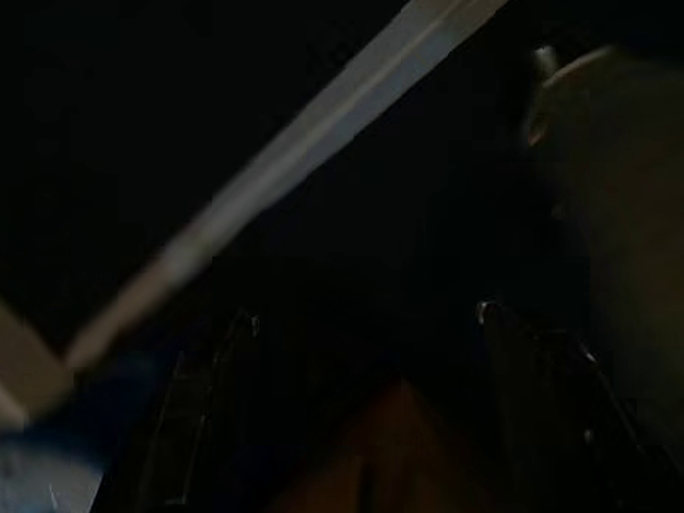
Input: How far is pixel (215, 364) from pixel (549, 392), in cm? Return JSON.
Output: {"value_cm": 4.6}
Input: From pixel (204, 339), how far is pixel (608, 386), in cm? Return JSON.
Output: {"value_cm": 5.8}
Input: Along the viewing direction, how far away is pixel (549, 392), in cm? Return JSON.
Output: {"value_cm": 8.4}
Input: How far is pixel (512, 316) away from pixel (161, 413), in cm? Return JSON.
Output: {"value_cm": 5.7}
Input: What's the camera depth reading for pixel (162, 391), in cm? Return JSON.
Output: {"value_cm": 8.1}
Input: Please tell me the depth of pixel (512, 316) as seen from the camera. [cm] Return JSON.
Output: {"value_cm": 10.0}
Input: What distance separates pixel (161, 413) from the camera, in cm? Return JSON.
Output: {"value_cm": 7.7}
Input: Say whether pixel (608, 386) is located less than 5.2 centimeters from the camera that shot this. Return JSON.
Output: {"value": false}
